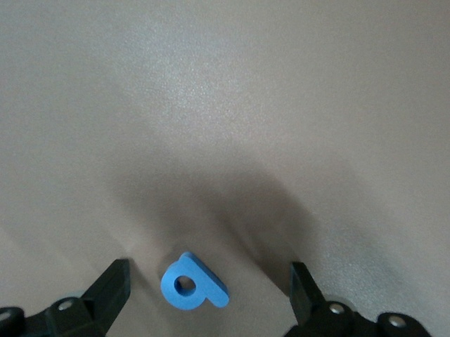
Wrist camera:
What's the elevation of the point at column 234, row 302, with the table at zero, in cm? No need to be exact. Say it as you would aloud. zero centimetres
